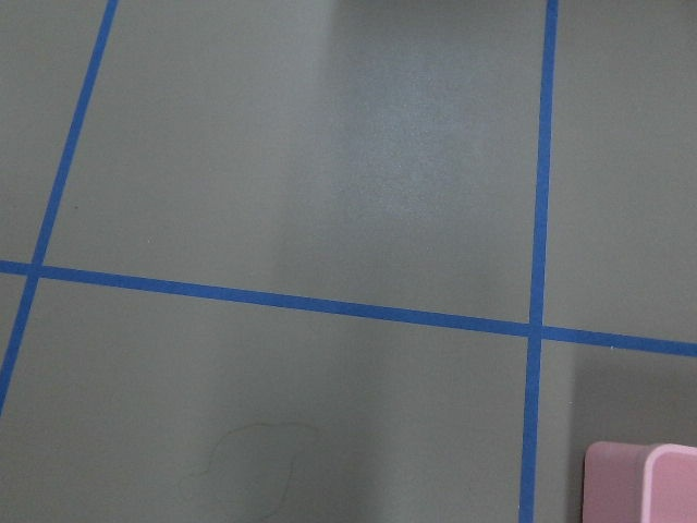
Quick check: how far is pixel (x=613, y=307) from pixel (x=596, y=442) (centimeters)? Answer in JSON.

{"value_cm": 10.0}

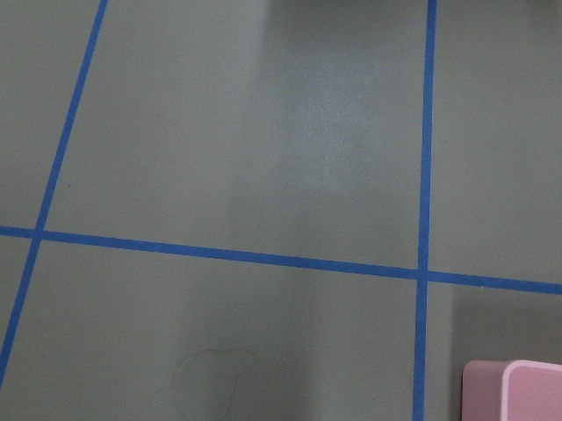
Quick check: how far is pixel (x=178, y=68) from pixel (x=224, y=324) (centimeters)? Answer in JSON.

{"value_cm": 29.4}

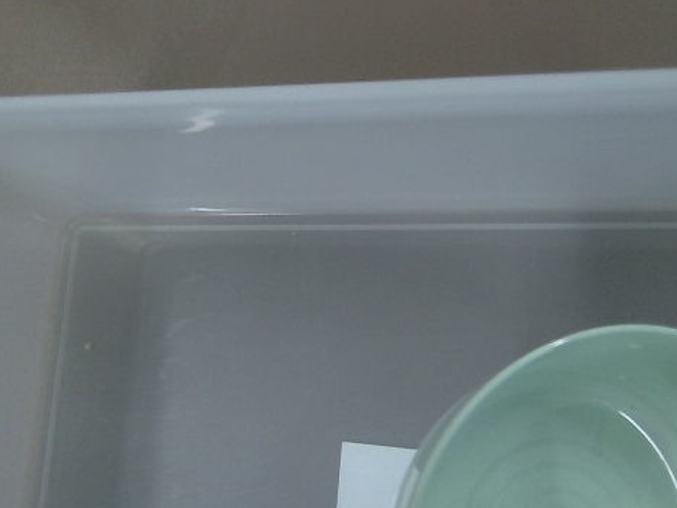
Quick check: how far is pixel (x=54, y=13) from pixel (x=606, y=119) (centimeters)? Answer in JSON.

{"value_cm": 26.8}

